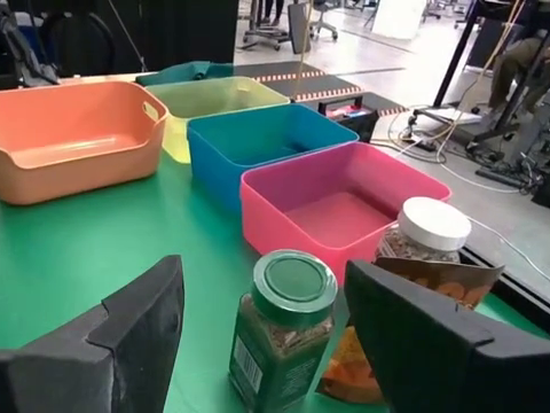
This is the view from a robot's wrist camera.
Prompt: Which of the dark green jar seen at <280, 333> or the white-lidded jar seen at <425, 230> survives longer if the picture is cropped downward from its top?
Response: The dark green jar

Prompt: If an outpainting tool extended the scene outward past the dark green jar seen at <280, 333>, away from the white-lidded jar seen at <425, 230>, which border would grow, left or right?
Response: Left

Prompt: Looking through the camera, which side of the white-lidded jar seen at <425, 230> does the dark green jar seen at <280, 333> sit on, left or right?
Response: Left

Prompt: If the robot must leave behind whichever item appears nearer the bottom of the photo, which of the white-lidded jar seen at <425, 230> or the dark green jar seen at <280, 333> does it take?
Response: The white-lidded jar

